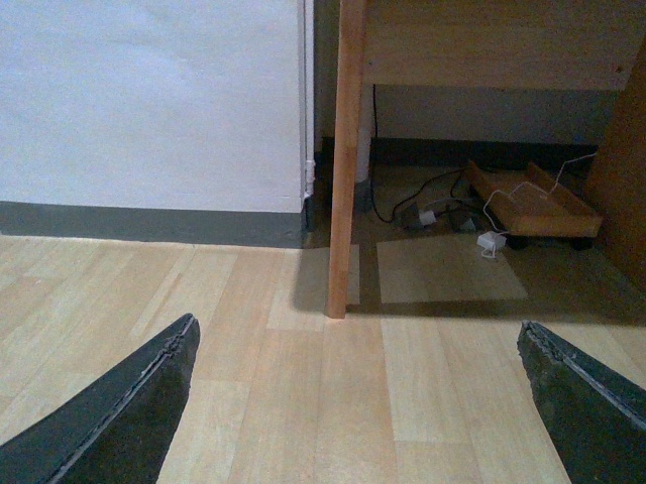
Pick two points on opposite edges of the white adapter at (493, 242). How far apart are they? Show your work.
Actual span: about 6.9 cm
Endpoints: (479, 236), (502, 246)
Span in the image = sqrt((502 - 479)^2 + (246 - 236)^2) = 25 px
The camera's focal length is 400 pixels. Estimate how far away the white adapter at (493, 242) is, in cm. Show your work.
Depth = focal length * actual span / span in the image = 400 * 6.9 / 25 = 110.4 cm
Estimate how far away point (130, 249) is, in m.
1.086
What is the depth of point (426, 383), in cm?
72.6
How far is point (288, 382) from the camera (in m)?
0.728
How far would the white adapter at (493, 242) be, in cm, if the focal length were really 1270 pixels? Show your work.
Depth = focal length * actual span / span in the image = 1270 * 6.9 / 25 = 350.5 cm
